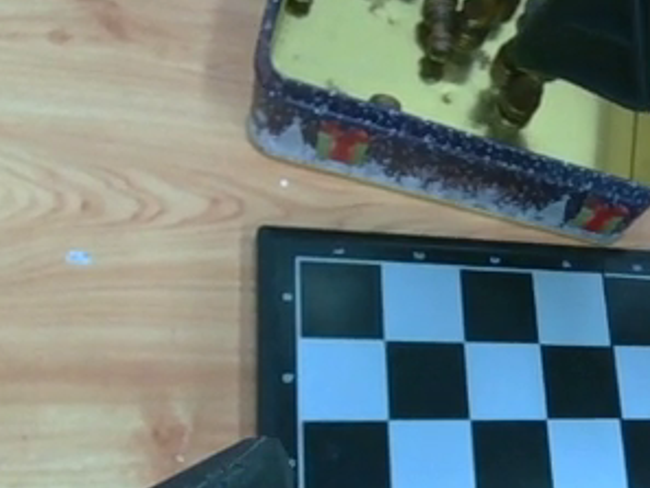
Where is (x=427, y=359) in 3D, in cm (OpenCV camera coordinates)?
(3.9, 4.4, 36.4)

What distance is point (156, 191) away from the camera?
39.5 centimetres

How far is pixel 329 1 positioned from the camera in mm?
439

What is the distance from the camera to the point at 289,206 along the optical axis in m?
0.40

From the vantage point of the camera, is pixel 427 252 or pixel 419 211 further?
pixel 419 211

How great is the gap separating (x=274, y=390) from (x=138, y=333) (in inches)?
2.20

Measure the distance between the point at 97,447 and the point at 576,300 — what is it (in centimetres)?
19.0

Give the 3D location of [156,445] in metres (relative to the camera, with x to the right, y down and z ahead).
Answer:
(-0.058, 0.072, 0.355)

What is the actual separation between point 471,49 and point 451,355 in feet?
0.50

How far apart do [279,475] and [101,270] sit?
24.1 cm

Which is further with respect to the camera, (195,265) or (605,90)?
(195,265)

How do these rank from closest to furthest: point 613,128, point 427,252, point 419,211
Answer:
point 427,252 < point 419,211 < point 613,128

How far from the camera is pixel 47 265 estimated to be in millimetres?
377

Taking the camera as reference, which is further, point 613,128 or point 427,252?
point 613,128

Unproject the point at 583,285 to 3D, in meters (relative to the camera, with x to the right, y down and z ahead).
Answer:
(0.107, 0.016, 0.387)

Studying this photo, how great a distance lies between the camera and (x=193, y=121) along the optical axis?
41.1cm

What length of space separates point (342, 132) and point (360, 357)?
0.09 metres

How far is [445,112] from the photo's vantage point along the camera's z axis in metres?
0.42

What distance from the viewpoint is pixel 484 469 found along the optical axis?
1.143 feet

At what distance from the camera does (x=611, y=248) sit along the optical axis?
39.7 centimetres

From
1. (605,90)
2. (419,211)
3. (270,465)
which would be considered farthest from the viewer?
(419,211)

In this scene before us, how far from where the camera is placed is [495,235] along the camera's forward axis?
1.341 feet

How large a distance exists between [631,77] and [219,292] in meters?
0.18
